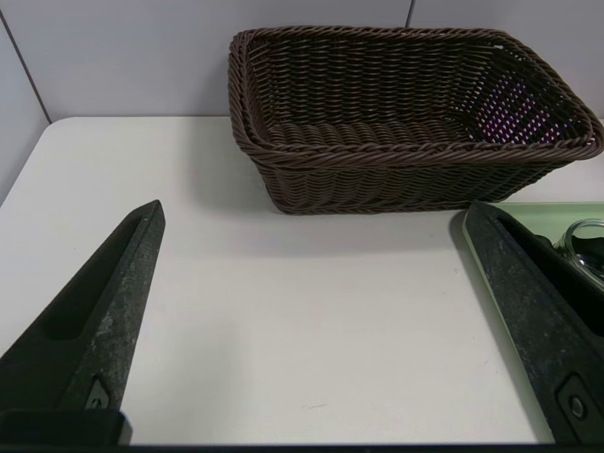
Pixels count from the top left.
Where along the depth axis is the brown basket, counting from the camera?

Roughly 47.2 centimetres from the viewpoint.

Give me the longest visible dimension of the brown basket.

29.6 centimetres.

